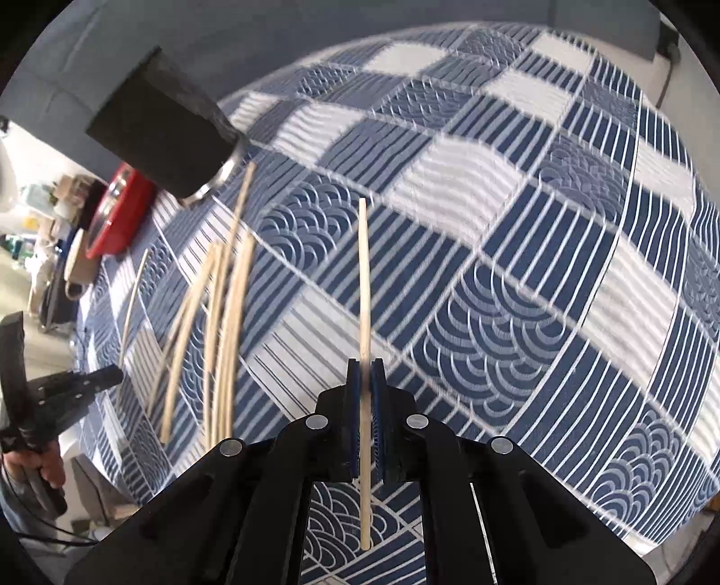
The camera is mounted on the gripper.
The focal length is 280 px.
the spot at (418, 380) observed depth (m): 0.142
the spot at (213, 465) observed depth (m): 0.057
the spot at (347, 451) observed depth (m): 0.072
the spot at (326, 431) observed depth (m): 0.074
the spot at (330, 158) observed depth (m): 0.206
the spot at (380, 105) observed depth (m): 0.208
